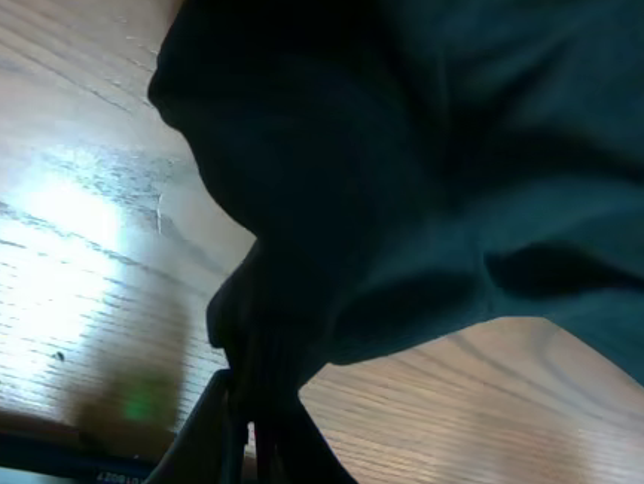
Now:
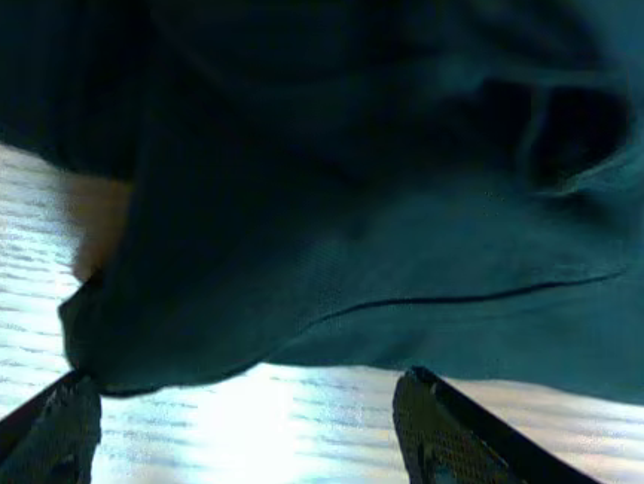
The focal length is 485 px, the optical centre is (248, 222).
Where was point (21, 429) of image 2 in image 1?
on the gripper
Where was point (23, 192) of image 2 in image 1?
out of view
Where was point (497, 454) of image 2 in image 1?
on the gripper
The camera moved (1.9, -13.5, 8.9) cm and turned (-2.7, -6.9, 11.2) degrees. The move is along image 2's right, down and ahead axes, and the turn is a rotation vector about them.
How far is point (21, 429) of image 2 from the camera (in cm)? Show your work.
Same point in image 1: it moves with the camera, so can't triangulate
Depth ≈ 6.8 cm
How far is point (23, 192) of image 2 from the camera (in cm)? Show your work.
Same point in image 1: out of view, so can't triangulate
Depth ≈ 12.6 cm
